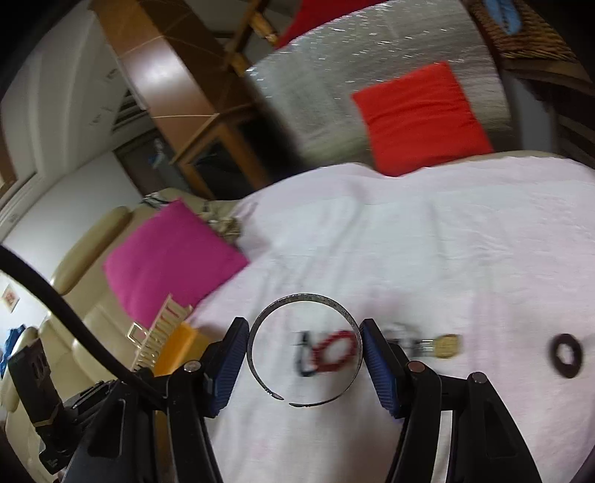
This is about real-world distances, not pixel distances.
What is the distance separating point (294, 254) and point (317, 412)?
0.34 m

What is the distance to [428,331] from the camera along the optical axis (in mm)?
201

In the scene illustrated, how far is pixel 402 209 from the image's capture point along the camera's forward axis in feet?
1.32

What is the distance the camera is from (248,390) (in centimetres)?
26.6

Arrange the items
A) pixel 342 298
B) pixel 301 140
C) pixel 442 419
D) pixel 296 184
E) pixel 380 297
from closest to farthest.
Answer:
1. pixel 442 419
2. pixel 380 297
3. pixel 342 298
4. pixel 296 184
5. pixel 301 140

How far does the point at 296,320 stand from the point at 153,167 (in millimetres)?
4690

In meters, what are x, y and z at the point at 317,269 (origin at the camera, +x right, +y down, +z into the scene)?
(0.028, 0.013, 0.399)

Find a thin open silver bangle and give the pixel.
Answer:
[298,297]

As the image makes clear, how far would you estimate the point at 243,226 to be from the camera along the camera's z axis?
27.06 inches

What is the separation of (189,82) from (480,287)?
43.88 inches

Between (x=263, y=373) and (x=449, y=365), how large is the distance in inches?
8.99

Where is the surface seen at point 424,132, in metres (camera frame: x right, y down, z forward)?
(0.369, -0.388, 0.531)

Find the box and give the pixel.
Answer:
[179, 347]

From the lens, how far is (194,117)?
767mm

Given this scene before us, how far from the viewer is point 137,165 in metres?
3.21

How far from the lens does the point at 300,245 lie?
0.51m

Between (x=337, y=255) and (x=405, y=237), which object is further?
(x=337, y=255)

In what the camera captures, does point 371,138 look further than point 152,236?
Yes

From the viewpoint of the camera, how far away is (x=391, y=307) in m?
0.25
